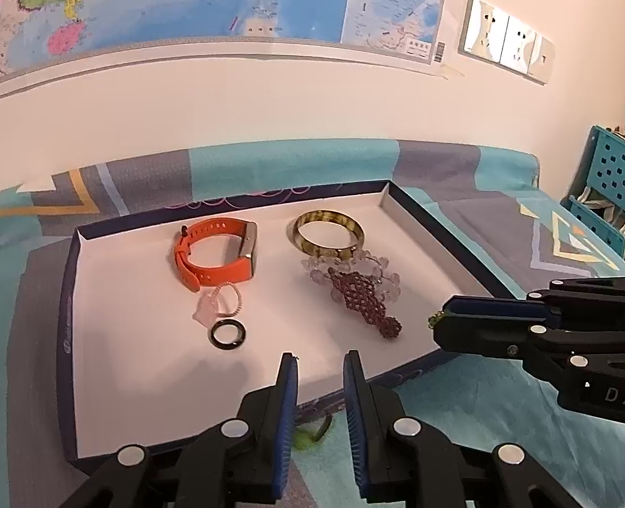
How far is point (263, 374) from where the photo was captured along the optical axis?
18.7 centimetres

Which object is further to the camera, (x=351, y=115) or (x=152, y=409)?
(x=351, y=115)

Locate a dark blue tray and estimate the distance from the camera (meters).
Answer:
(67, 307), 0.171 meters

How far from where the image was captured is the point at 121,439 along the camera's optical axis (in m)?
0.139

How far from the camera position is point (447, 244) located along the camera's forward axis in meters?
0.282

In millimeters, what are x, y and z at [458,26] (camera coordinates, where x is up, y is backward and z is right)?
(302, -348, 187)

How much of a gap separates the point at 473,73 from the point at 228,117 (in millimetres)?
345

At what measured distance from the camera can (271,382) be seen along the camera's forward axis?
18.3 cm

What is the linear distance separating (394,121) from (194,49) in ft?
0.836

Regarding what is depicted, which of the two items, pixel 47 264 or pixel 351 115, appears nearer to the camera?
pixel 47 264

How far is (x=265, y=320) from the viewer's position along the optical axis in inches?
8.60

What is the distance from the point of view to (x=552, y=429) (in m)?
0.167

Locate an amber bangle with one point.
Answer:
[329, 233]

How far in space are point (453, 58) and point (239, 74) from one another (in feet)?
0.929

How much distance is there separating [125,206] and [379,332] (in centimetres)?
26.3

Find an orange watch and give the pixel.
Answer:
[218, 257]

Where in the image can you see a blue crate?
[605,179]

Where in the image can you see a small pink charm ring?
[219,304]

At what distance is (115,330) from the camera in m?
0.192

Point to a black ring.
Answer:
[229, 335]

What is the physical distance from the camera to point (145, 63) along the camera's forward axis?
0.827ft

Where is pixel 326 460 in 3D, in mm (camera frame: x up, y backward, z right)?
(-105, -152, 7)
